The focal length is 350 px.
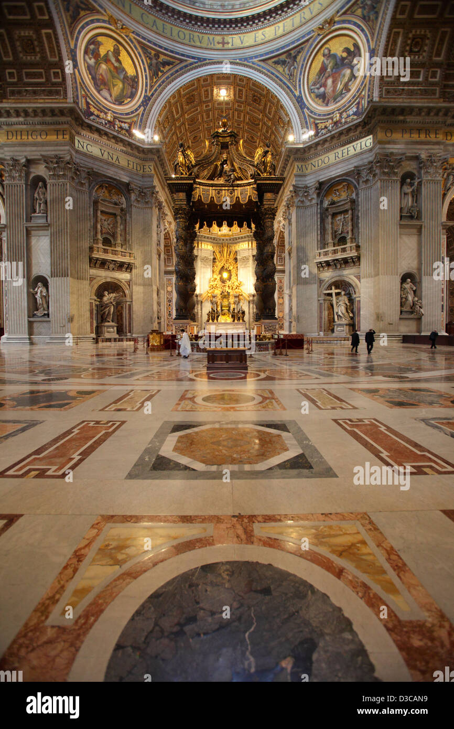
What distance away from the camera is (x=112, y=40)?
17.9 metres

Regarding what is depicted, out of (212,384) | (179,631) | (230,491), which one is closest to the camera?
(179,631)

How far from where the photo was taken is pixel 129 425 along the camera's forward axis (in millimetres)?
3174

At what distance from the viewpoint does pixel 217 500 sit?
1763mm

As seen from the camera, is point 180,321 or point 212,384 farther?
point 180,321

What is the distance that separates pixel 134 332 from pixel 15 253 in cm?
691

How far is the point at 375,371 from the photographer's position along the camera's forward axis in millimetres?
6961

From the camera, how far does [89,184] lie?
18.2 meters

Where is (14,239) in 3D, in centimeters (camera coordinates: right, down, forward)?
(-1021, -599, 1705)

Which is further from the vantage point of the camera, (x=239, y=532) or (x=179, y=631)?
(x=239, y=532)

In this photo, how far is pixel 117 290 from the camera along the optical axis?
794 inches

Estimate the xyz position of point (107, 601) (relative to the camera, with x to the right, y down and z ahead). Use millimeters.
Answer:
(-364, 721, 1076)

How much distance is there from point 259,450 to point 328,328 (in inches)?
737

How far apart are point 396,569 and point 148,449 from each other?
1735mm

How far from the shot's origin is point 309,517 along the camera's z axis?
5.17ft

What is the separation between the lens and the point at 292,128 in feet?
70.0

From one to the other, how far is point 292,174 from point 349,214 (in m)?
4.78

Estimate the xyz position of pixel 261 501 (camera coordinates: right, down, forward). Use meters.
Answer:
(0.17, 0.67, 1.74)

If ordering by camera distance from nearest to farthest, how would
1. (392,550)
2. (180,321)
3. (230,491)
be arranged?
(392,550), (230,491), (180,321)

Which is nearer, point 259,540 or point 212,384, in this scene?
point 259,540

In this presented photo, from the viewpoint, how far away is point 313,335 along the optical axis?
20250mm

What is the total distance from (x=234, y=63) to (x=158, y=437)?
2556 centimetres

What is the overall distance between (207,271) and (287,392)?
107 feet
